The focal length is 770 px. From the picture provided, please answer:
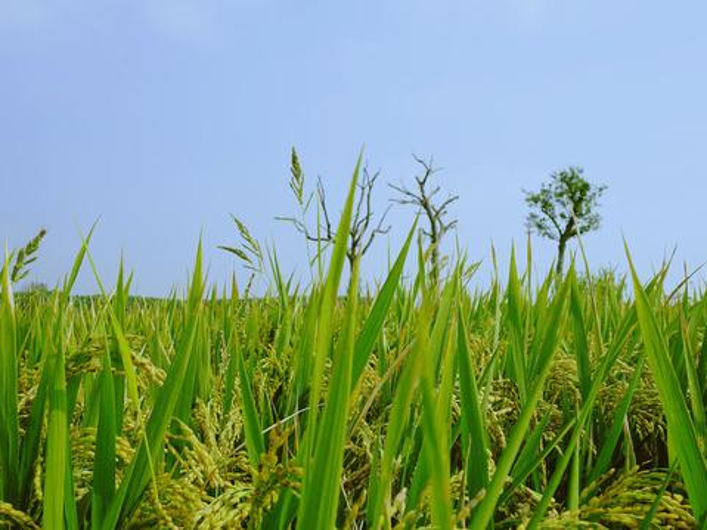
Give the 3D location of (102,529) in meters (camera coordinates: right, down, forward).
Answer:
(-0.31, 0.33, 0.97)

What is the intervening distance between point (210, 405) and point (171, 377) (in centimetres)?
47

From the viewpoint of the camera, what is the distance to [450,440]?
1.27m

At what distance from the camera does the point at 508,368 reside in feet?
5.77

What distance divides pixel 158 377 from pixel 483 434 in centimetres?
50

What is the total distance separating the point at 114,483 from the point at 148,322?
5.47 ft

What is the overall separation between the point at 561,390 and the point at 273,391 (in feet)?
2.05

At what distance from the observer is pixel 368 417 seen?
1.65 m

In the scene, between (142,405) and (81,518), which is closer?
(81,518)

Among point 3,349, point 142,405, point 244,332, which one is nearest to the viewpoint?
point 3,349

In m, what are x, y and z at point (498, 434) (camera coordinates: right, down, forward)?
(0.26, 0.31, 1.39)

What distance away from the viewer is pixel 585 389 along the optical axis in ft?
4.66

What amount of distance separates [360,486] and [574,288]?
0.61 meters

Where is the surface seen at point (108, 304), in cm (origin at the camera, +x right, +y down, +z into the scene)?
(-37, 6, 117)

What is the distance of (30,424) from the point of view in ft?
3.75

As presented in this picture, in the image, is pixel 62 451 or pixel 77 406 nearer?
pixel 62 451

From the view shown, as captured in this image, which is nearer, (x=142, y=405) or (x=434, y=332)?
(x=434, y=332)

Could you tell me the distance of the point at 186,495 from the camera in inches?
37.6

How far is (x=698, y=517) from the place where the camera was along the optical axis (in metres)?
1.00

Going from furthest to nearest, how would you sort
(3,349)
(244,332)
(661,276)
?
(244,332), (661,276), (3,349)

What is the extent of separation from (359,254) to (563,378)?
3.11 ft

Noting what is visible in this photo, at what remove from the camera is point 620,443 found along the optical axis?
1603 mm

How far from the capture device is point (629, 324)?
1.53 metres
